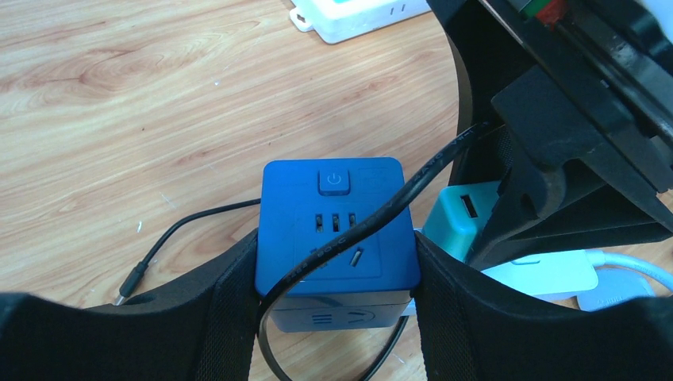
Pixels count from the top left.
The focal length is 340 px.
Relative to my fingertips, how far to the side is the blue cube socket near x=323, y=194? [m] left: 0.007
